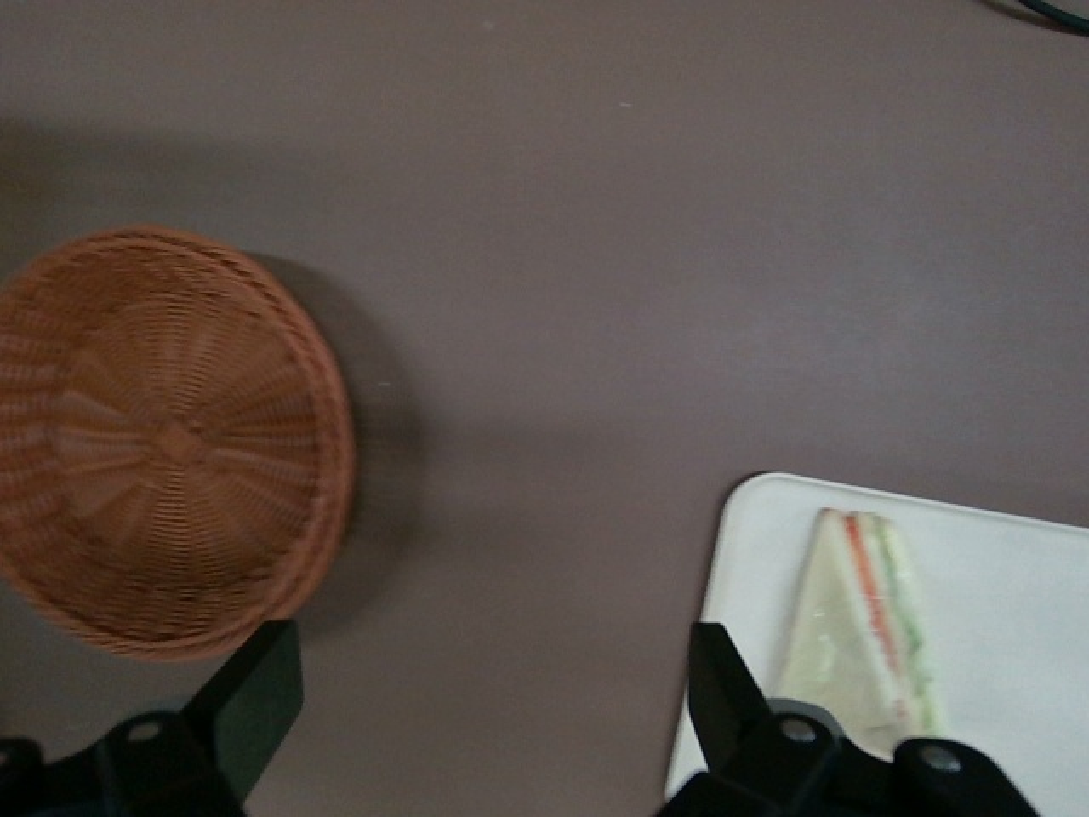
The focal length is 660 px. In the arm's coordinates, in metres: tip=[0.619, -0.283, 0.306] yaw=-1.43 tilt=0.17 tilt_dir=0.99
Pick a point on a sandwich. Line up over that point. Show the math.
Sandwich: at (868, 615)
Where the gripper would land: (584, 469)
Gap right in the picture ≈ 0.189 m
Gap up in the picture ≈ -0.098 m
Picture right, in the arm's axes = (cos(yaw), sin(yaw)) = (cos(-1.43), sin(-1.43)) = (0.140, -0.990)
Picture up, in the arm's axes = (-sin(yaw), cos(yaw)) = (0.990, 0.140)
Move = gap right × picture right + gap up × picture up = 0.189 × (0.140, -0.990) + (-0.098) × (0.990, 0.140) = (-0.071, -0.201) m
Target = tip + move = (0.619, -0.283) + (-0.071, -0.201) = (0.548, -0.484) m
Distance to move = √((-0.071)² + (-0.201)²) = 0.213 m
Lined up before moving (within 0.02 m)? 0.213 ≥ 0.02, so no
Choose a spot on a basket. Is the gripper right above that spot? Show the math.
Basket: at (164, 434)
Where the gripper would land: (584, 469)
Gap right in the picture ≈ -0.305 m
Gap up in the picture ≈ 0.027 m
Picture right, in the arm's axes = (cos(yaw), sin(yaw)) = (cos(-1.43), sin(-1.43)) = (0.140, -0.990)
Picture up, in the arm's axes = (-sin(yaw), cos(yaw)) = (0.990, 0.140)
Move = gap right × picture right + gap up × picture up = -0.305 × (0.140, -0.990) + 0.027 × (0.990, 0.140) = (-0.016, 0.306) m
Target = tip + move = (0.619, -0.283) + (-0.016, 0.306) = (0.603, 0.023) m
Distance to move = √((-0.016)² + 0.306²) = 0.306 m
Lined up (within 0.02 m)? 0.306 ≥ 0.02, so no
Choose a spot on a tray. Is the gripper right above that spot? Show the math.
Tray: at (1020, 681)
Where the gripper would land: (584, 469)
Gap right in the picture ≈ 0.285 m
Gap up in the picture ≈ -0.140 m
Picture right, in the arm's axes = (cos(yaw), sin(yaw)) = (cos(-1.43), sin(-1.43)) = (0.140, -0.990)
Picture up, in the arm's axes = (-sin(yaw), cos(yaw)) = (0.990, 0.140)
Move = gap right × picture right + gap up × picture up = 0.285 × (0.140, -0.990) + (-0.140) × (0.990, 0.140) = (-0.099, -0.302) m
Target = tip + move = (0.619, -0.283) + (-0.099, -0.302) = (0.520, -0.585) m
Distance to move = √((-0.099)² + (-0.302)²) = 0.318 m
Lined up (within 0.02 m)? 0.318 ≥ 0.02, so no
